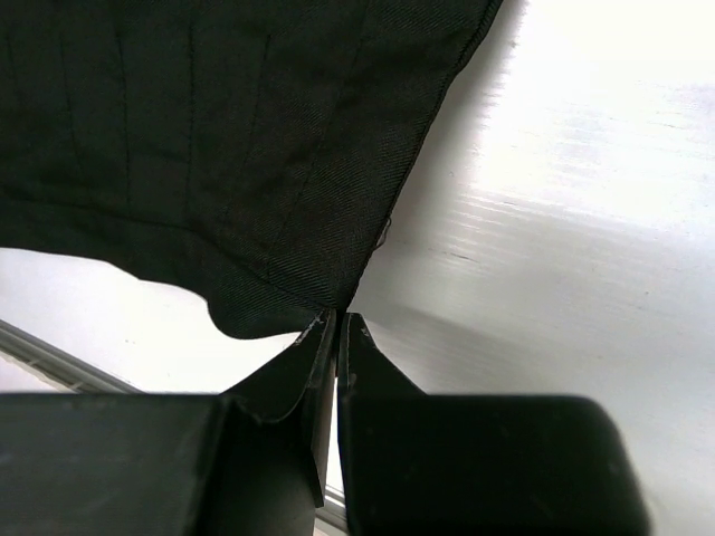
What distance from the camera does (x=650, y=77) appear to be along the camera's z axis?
0.458 feet

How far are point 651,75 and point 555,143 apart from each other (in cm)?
3.4

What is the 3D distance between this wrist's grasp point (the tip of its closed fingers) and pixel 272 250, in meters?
0.057

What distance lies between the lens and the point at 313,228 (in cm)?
17.5

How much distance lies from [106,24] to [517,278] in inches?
8.45

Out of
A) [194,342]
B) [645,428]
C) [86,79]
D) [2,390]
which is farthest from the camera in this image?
[2,390]

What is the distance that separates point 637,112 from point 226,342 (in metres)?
0.226

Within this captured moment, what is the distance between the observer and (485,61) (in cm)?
15.8

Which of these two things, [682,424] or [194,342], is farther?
[194,342]

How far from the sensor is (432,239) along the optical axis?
0.612 ft

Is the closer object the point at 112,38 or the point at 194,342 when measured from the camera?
the point at 112,38

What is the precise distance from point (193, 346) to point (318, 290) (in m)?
0.133

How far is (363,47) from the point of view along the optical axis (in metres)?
0.149

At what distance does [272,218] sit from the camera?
0.614ft

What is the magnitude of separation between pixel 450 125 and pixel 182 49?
11.7 centimetres

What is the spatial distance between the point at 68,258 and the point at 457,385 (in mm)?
270

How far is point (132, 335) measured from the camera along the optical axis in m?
0.293

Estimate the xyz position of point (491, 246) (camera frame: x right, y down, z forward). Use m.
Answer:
(0.054, -0.012, 0.177)

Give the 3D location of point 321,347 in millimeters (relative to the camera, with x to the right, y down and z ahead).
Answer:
(-9, 19, 113)

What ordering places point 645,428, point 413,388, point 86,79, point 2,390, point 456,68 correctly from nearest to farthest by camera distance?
point 413,388
point 456,68
point 645,428
point 86,79
point 2,390

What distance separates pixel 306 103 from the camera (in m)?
0.166

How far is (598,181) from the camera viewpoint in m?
0.154

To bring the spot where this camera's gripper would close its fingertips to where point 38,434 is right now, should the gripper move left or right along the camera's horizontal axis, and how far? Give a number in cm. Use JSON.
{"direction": "left", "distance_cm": 1.8}

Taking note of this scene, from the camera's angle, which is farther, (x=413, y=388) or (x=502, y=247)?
(x=502, y=247)

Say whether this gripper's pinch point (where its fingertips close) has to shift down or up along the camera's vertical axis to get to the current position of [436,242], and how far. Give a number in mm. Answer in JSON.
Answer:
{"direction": "up", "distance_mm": 30}

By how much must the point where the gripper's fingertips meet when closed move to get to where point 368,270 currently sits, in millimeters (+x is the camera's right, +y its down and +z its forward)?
(11, -18, 55)

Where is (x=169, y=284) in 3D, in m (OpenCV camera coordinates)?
(-0.107, 0.005, 0.248)
